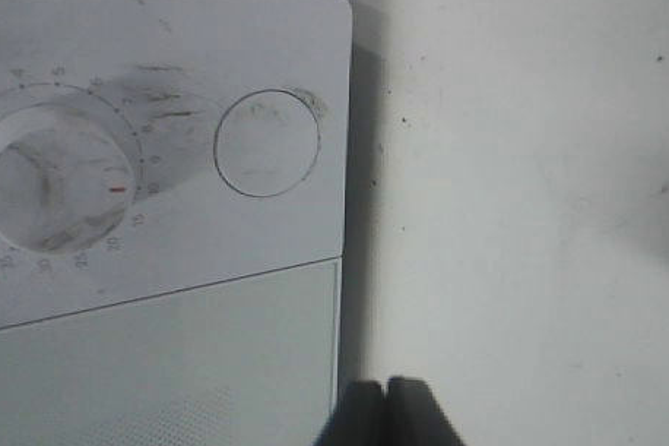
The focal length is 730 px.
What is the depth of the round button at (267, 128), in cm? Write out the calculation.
Actual size: about 3.5 cm
Edge pixels: (267, 89), (267, 196)
Size in the image = 196 - 89 = 107 px
Depth = focal length * actual size / size in the image = 730 * 3.5 / 107 = 23.9 cm
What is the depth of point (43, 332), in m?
0.221
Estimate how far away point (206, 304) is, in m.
0.247
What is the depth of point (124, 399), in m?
0.246
